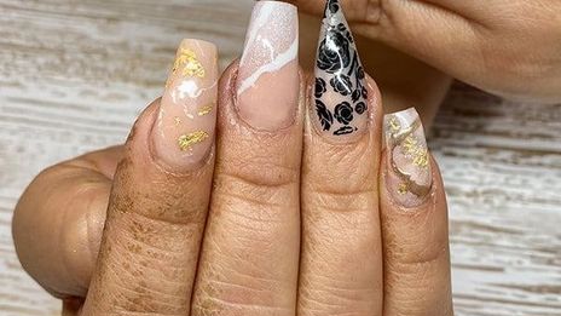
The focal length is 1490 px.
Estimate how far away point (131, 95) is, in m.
0.402
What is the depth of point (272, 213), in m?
0.298
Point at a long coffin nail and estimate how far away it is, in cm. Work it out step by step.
Location: (188, 108)
Opposite edges: (177, 170), (200, 40)
Apparent size = sqrt((200 - 177)^2 + (170 - 40)^2) = 132 px
Real size ≈ 2.5 cm
Distance = focal length * real size / apparent size = 1490 * 2.5 / 132 = 28.2 cm
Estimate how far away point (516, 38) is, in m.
0.323
